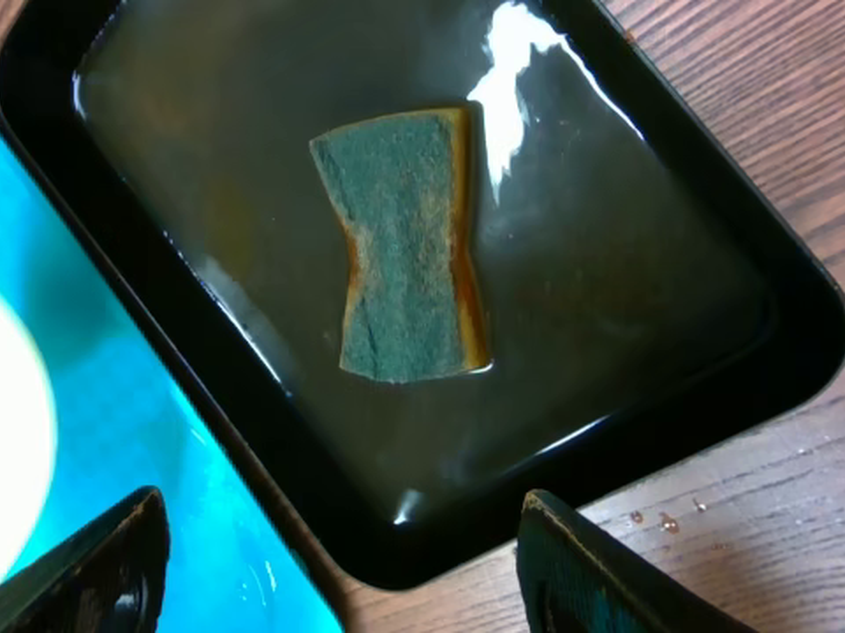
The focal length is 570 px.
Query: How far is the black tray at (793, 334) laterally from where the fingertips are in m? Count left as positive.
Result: -0.138
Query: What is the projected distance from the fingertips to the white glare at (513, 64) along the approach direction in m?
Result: 0.140
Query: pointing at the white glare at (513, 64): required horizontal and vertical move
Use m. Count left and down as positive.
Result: [-0.058, -0.068]
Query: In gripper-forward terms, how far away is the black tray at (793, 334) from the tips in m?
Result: 0.084
